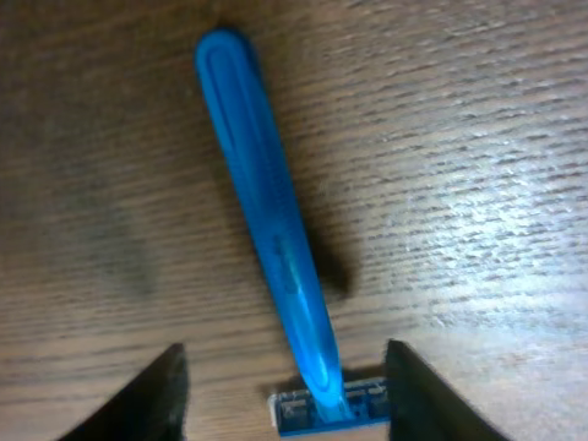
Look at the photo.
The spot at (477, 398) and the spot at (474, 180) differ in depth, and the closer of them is the spot at (474, 180).
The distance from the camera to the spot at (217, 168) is 91 mm.
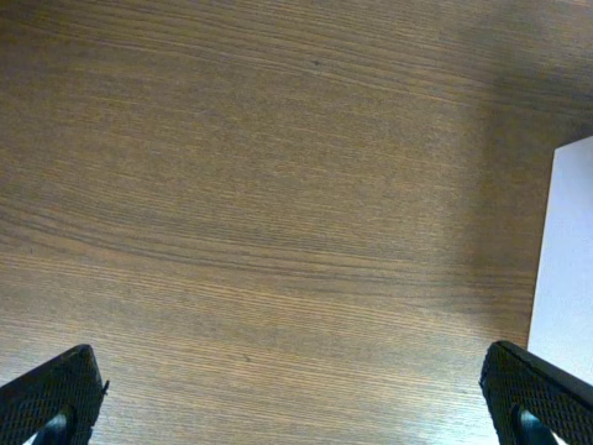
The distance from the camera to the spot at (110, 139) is 320 mm.
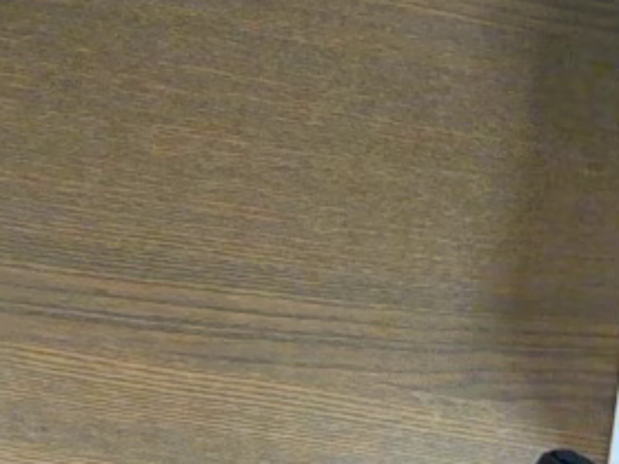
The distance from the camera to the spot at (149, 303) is 310 mm.
